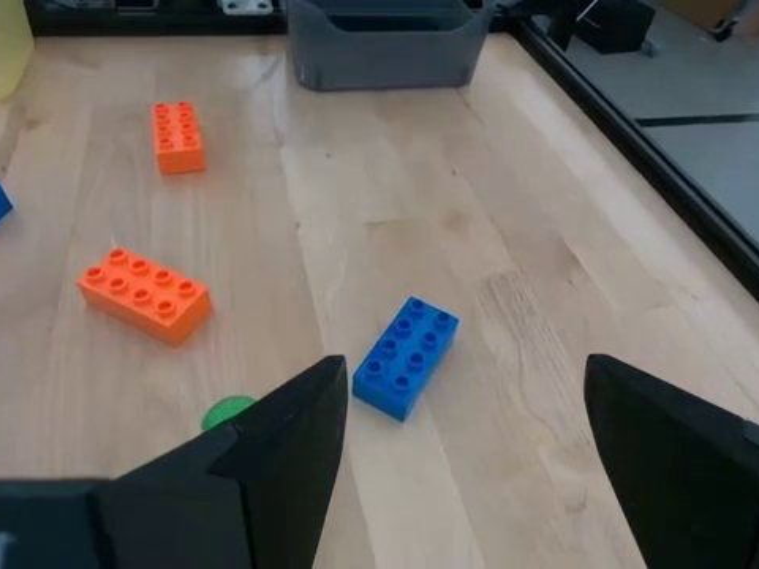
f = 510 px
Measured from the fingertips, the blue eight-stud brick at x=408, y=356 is 153 mm away.
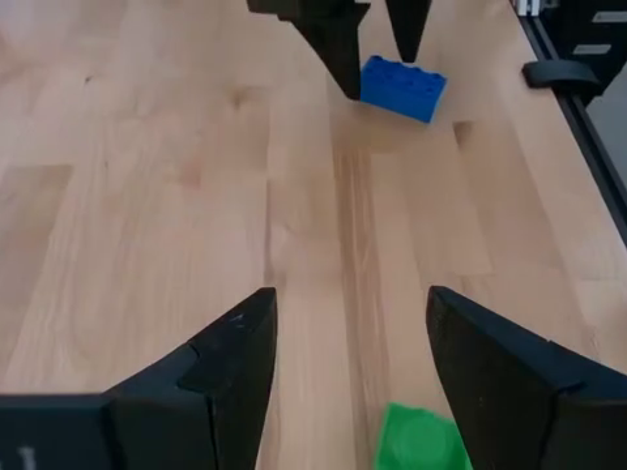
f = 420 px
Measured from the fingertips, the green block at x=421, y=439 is 99 mm away.
